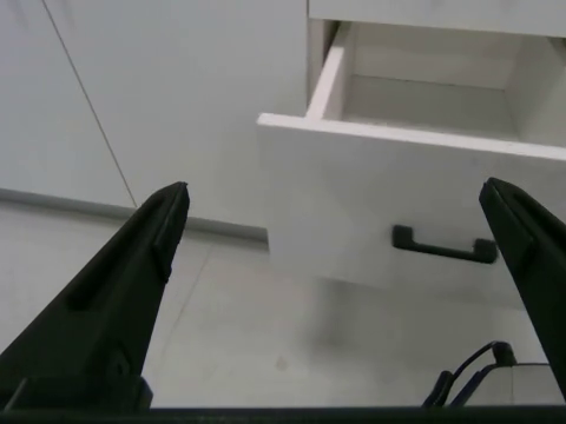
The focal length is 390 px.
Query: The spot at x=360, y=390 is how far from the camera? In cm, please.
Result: roughly 66.4cm
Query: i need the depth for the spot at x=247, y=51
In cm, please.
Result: roughly 54.0cm
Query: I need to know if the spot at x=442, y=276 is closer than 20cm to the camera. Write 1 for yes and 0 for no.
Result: 0
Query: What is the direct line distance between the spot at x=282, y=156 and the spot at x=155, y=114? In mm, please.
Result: roughly 407mm
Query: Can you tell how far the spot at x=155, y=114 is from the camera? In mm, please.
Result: roughly 657mm
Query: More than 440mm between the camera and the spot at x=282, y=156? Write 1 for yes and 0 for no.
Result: 0
